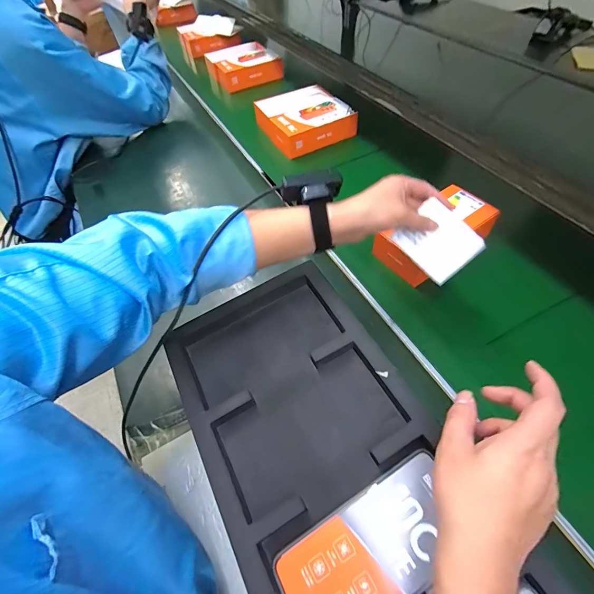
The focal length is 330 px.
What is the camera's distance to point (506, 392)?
279 mm

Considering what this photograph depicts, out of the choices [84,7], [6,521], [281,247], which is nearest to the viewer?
[6,521]

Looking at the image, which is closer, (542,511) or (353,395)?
(542,511)

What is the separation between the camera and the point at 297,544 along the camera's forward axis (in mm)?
291

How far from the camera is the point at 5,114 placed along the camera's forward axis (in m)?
0.698

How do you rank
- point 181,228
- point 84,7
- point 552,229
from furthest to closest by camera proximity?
1. point 552,229
2. point 84,7
3. point 181,228

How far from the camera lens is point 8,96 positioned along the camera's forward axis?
685 millimetres

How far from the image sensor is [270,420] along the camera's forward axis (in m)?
0.364

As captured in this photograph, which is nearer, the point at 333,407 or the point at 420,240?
the point at 333,407

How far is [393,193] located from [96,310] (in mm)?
319

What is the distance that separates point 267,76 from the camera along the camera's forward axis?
102.8 centimetres

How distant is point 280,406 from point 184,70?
4.655 ft

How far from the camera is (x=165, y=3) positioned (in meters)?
1.407

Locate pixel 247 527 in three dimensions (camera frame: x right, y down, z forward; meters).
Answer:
(-0.044, 0.204, 0.291)

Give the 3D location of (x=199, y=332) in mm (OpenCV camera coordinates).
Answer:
(-128, 47, 431)

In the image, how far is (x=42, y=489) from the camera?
0.186 metres

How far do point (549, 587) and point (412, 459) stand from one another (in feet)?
0.389

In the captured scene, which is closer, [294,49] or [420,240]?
[420,240]

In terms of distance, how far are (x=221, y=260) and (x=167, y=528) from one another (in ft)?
0.801

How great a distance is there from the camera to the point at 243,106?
1.168 m

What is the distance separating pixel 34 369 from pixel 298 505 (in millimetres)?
239

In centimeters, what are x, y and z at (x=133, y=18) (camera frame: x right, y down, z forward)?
(-38.7, -66.0, 78.1)

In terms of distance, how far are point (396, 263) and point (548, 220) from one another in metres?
0.928
